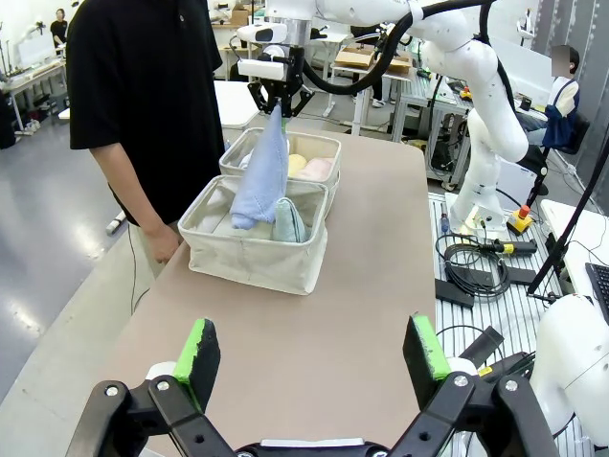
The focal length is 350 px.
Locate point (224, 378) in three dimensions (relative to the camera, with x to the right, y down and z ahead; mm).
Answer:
(-137, 257, 547)

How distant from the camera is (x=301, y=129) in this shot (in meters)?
3.618

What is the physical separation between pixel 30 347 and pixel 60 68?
3982mm

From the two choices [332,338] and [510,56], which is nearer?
[332,338]

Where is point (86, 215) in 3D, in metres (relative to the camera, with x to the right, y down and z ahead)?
(-1.613, -0.103, 2.222)

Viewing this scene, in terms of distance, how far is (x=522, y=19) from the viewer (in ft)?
11.789

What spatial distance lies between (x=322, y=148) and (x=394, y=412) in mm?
707

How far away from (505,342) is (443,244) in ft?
1.260

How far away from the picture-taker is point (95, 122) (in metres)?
0.604

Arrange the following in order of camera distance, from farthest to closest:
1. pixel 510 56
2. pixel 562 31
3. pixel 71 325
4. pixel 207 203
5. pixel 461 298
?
pixel 562 31
pixel 510 56
pixel 71 325
pixel 461 298
pixel 207 203

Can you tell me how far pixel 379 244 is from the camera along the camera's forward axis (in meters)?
0.826

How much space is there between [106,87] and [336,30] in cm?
382.2

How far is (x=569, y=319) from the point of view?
38.5cm

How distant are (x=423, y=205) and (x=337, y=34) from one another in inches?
116.24

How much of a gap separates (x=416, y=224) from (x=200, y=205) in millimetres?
550

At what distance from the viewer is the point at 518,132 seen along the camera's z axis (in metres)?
0.820

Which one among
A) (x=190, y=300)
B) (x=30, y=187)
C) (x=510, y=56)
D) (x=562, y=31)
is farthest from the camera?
(x=562, y=31)

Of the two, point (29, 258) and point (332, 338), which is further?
point (29, 258)

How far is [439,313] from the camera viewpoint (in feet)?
2.780

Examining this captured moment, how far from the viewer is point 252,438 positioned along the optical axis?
471 mm

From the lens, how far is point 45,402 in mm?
1148

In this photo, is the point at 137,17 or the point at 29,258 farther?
the point at 29,258

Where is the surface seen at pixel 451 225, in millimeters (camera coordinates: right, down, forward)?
(503, -11, 1116)
